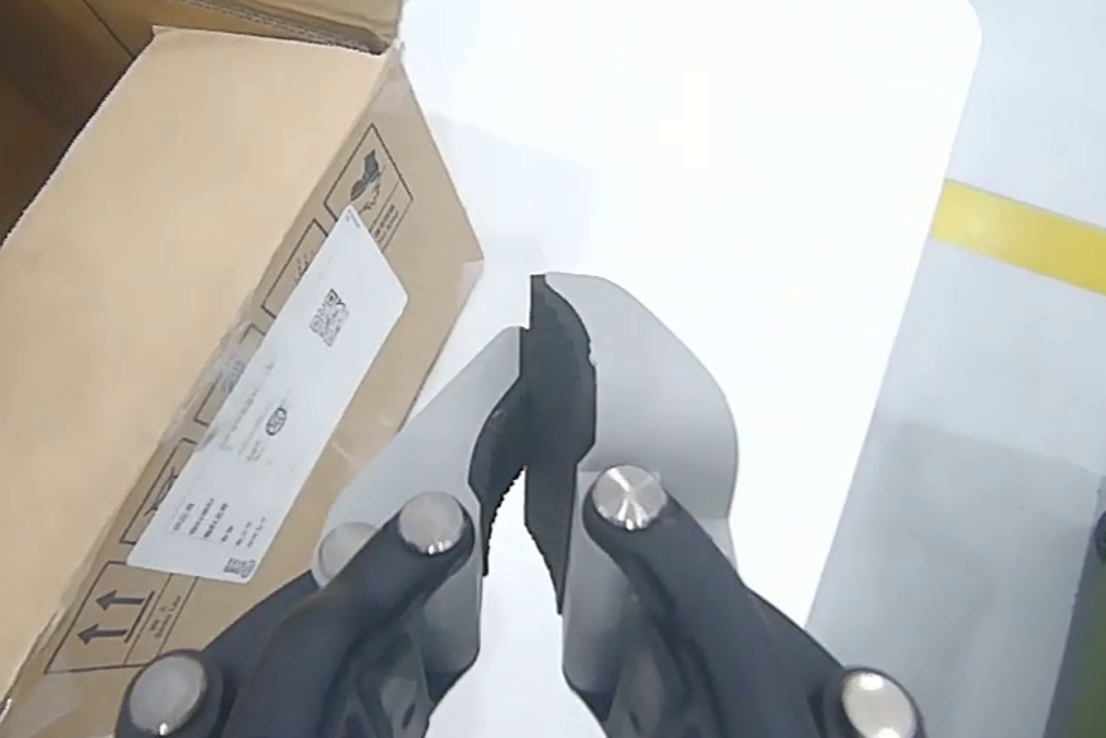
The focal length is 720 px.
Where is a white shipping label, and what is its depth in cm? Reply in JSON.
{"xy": [215, 527], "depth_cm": 24.5}
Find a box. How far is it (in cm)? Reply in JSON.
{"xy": [95, 32], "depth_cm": 31.0}
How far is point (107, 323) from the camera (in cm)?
22.7
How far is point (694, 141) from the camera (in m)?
0.39
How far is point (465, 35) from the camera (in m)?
0.44
